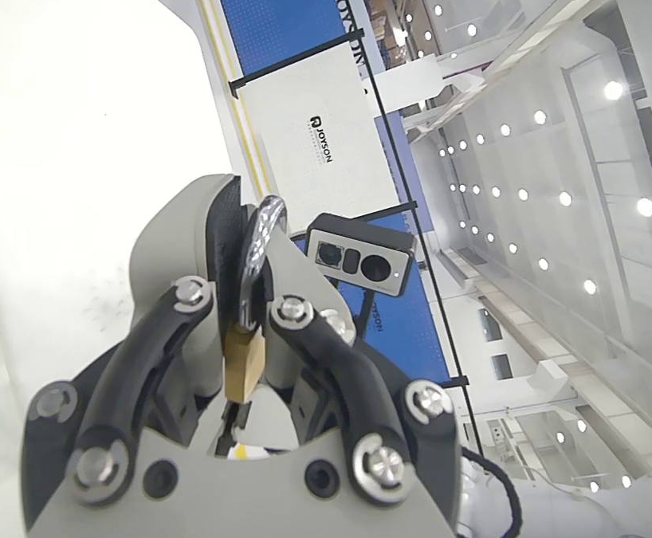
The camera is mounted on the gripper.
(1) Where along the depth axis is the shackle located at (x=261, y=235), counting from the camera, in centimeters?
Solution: 11.4 centimeters.
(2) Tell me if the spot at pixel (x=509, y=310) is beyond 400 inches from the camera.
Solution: No.
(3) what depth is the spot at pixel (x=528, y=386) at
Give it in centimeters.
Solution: 625.4 centimeters.
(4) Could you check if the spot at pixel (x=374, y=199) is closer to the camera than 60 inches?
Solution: No.
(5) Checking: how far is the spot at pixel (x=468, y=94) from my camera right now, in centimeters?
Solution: 564.8 centimeters.
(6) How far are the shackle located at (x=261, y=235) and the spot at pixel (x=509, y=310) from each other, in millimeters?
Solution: 7178 millimeters.
